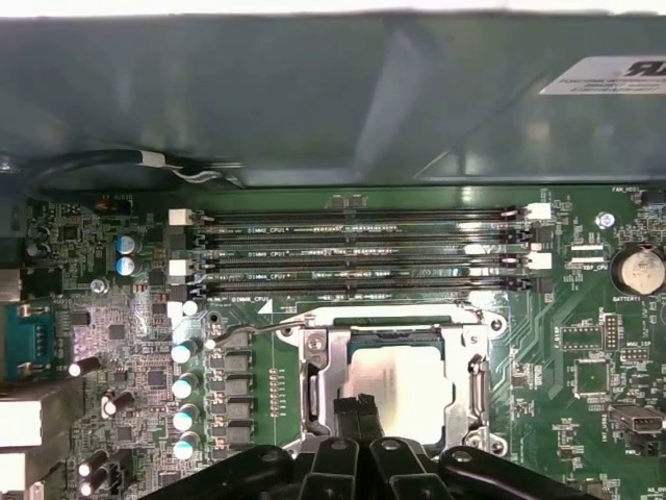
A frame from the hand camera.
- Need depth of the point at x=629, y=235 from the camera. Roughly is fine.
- 7 in.
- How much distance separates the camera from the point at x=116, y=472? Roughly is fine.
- 7 in.
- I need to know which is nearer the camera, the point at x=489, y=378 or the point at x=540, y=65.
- The point at x=540, y=65.
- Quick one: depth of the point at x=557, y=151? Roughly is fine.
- 5 in.
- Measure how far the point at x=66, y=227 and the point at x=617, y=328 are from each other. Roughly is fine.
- 10 in.
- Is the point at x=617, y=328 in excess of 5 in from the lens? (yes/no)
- Yes.
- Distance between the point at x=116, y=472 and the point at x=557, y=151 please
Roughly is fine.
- 8 in.
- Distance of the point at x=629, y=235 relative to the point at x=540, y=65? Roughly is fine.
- 6 in.
